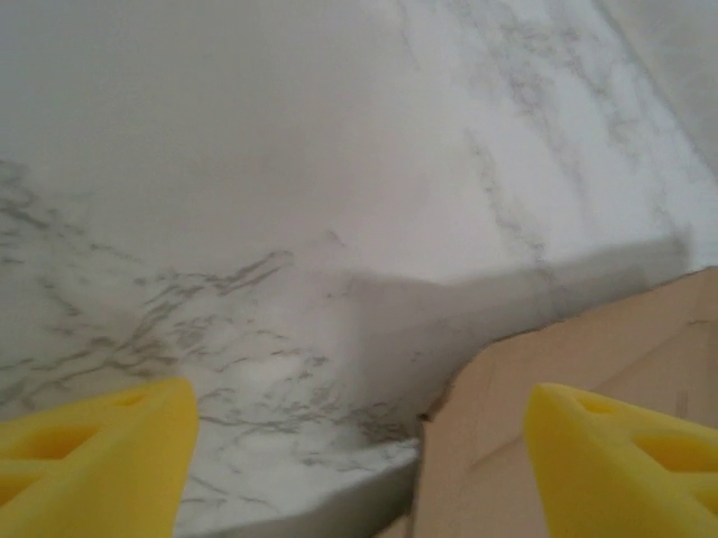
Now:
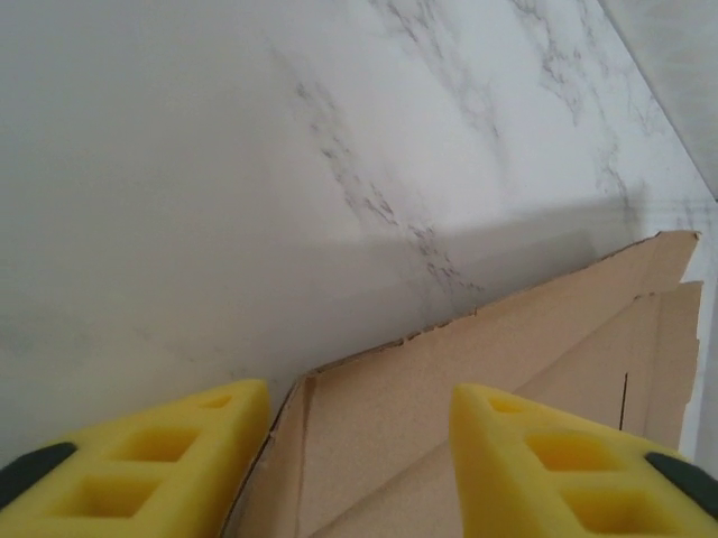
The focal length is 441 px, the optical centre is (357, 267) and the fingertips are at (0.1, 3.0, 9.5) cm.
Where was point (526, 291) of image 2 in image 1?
[609, 304]
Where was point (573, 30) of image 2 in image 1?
[631, 103]
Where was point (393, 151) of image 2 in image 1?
[520, 189]
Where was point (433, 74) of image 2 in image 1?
[542, 139]
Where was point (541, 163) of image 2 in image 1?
[610, 201]
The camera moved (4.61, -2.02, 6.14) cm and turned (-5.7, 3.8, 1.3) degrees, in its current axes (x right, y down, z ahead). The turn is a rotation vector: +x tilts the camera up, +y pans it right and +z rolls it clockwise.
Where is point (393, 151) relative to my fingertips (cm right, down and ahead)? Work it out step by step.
In image 1: (520, 189)
Lens distortion: small
Without the rotation = (520, 189) rotated by (5.7, -3.8, -1.3) degrees = (489, 142)
Disparity in x = 489 - 393 = 96 px
Pixels from centre = 489 - 357 = 132 px
Depth = (focal length × move right - pixels from centre × move ahead) / disparity = (441 × 4.61 - 132 × 6.14) / 96 = (2033.01 - 810.48) / 96 = 1222.53 / 96 = 12.7 cm
Right of the camera = (x - centre x) × depth / focal length = (393 - 357) × 12.7 / 441 = 1.0 cm
Down from the camera = (y - centre y) × depth / focal length = (151 - 267) × 12.7 / 441 = -3.3 cm
From the fingertips = (right, down, depth) - fingertips = (1.0, -3.3, 12.7) - (0.1, 3.0, 9.5) = (0.9, -6.3, 3.2) cm
Between the fingers? no
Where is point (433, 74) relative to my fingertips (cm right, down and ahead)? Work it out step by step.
In image 1: (542, 139)
Lens distortion: small
Without the rotation = (542, 139) rotated by (5.7, -3.8, -1.3) degrees = (511, 90)
Disparity in x = 511 - 433 = 78 px
Pixels from centre = 511 - 357 = 154 px
Depth = (focal length × move right - pixels from centre × move ahead) / disparity = (441 × 4.61 - 154 × 6.14) / 78 = (2033.01 - 945.56) / 78 = 1087.45 / 78 = 13.9 cm
Right of the camera = (x - centre x) × depth / focal length = (433 - 357) × 13.9 / 441 = 2.4 cm
Down from the camera = (y - centre y) × depth / focal length = (74 - 267) × 13.9 / 441 = -6.1 cm
From the fingertips = (right, down, depth) - fingertips = (2.4, -6.1, 13.9) - (0.1, 3.0, 9.5) = (2.3, -9.1, 4.4) cm
Between the fingers? no
